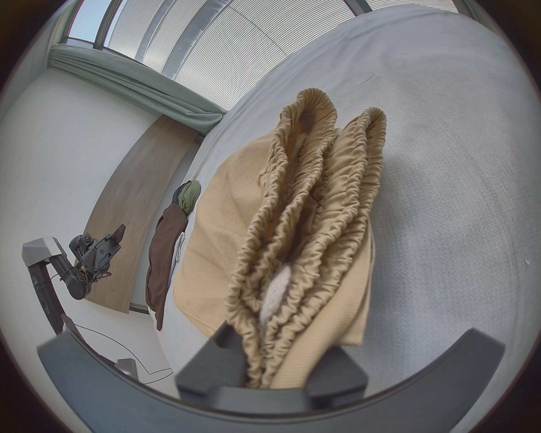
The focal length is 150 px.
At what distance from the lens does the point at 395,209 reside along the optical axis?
0.07m

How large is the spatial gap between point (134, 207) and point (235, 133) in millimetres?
827

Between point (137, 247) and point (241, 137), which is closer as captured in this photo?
point (241, 137)

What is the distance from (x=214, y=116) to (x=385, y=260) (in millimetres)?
1370

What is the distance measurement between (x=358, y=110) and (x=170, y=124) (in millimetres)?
1474

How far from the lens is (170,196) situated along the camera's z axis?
0.90 metres

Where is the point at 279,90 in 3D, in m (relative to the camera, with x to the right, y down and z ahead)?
(0.027, -0.330, 0.306)

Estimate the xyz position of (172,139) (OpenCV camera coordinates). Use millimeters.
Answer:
(-809, -645, 985)

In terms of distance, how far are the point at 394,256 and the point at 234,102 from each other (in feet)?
4.62

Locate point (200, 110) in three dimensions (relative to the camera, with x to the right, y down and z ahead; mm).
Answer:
(-564, -870, 962)

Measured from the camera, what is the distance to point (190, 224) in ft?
1.26

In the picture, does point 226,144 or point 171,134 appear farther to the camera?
point 171,134

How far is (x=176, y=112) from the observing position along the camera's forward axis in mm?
905

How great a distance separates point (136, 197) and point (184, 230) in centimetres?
70.4

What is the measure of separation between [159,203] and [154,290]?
0.70 m

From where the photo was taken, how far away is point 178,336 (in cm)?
20.4

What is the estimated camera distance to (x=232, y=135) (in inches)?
16.52

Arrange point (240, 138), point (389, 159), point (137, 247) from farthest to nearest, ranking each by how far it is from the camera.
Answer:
point (137, 247), point (240, 138), point (389, 159)

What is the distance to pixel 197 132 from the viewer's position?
1.17 meters

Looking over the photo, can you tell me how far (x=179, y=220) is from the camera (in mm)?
426

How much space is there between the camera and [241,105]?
62.4cm

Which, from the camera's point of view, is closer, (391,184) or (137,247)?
(391,184)

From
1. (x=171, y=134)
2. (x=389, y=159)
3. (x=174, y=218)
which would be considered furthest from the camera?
(x=171, y=134)
